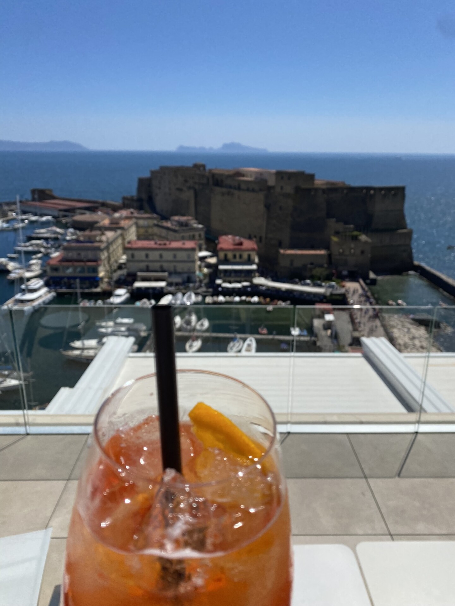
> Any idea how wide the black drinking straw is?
About 0.7cm.
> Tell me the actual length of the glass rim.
About 7.5cm.
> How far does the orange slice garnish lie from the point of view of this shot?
About 30.3cm.
